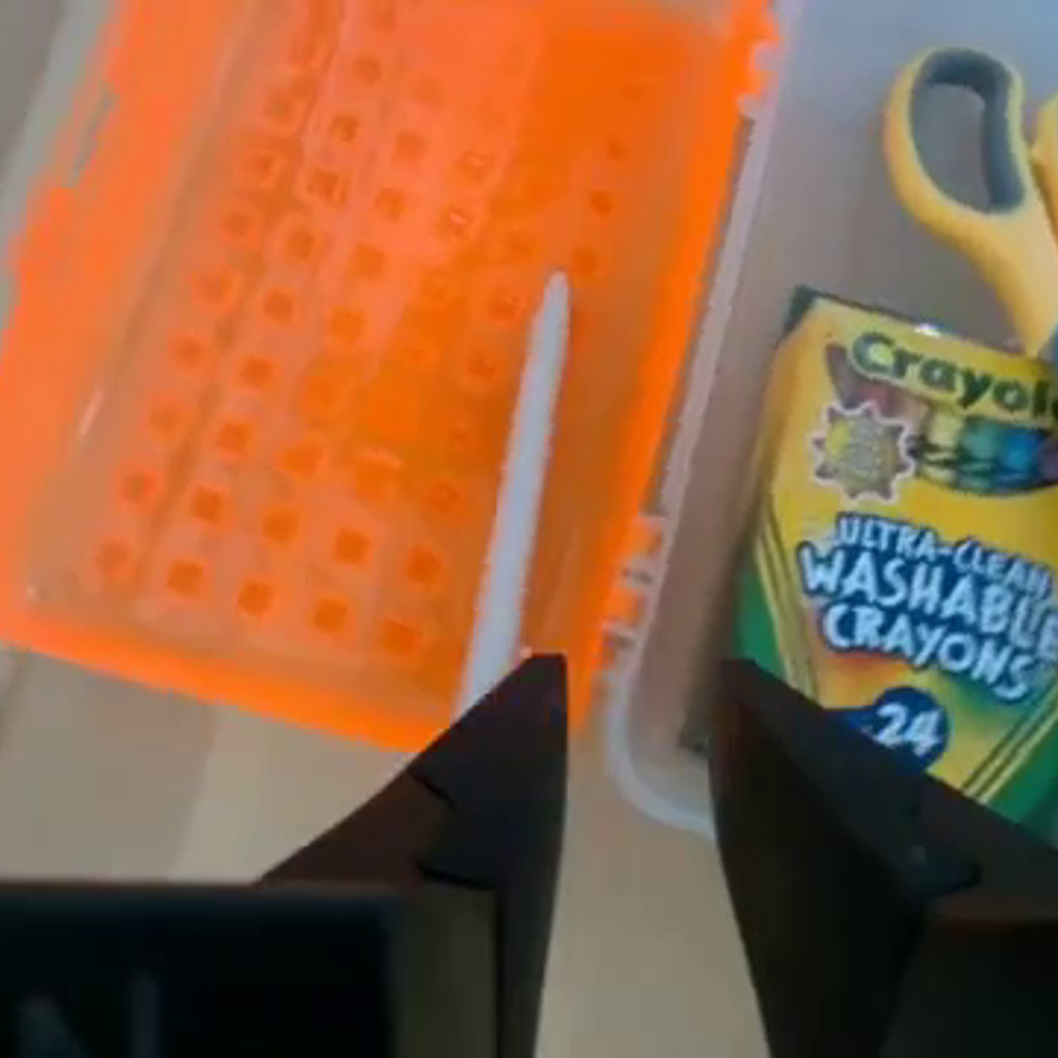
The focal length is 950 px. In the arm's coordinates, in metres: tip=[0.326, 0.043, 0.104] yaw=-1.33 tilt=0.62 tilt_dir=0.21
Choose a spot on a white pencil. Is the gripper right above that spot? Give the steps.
White pencil: at (518, 486)
Going straight down, the gripper lands at: (597, 745)
Gap right in the image ~ -0.016 m
Gap up in the image ~ 0.062 m
Image right, in the arm's axes = (cos(yaw), sin(yaw)) = (cos(-1.33), sin(-1.33)) = (0.238, -0.971)
Image up, in the arm's axes = (-sin(yaw), cos(yaw)) = (0.971, 0.238)
Move = gap right * image right + gap up * image up = -0.016 * (0.238, -0.971) + 0.062 * (0.971, 0.238) = (0.056, 0.030) m
New position = tip + move = (0.326, 0.043) + (0.056, 0.030) = (0.382, 0.073) m
Length of the move = sqrt(0.056**2 + 0.030**2) = 0.064 m
Lined up (within 0.02 m)? 0.064 >= 0.02, so no
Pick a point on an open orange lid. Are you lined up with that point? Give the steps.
Open orange lid: at (166, 386)
Going straight down, the gripper lands at: (597, 745)
Gap right in the image ~ -0.101 m
Gap up in the image ~ 0.085 m
Image right, in the arm's axes = (cos(yaw), sin(yaw)) = (cos(-1.33), sin(-1.33)) = (0.238, -0.971)
Image up, in the arm's axes = (-sin(yaw), cos(yaw)) = (0.971, 0.238)
Move = gap right * image right + gap up * image up = -0.101 * (0.238, -0.971) + 0.085 * (0.971, 0.238) = (0.058, 0.118) m
New position = tip + move = (0.326, 0.043) + (0.058, 0.118) = (0.384, 0.161) m
Length of the move = sqrt(0.058**2 + 0.118**2) = 0.131 m
Lined up (within 0.02 m)? 0.131 >= 0.02, so no
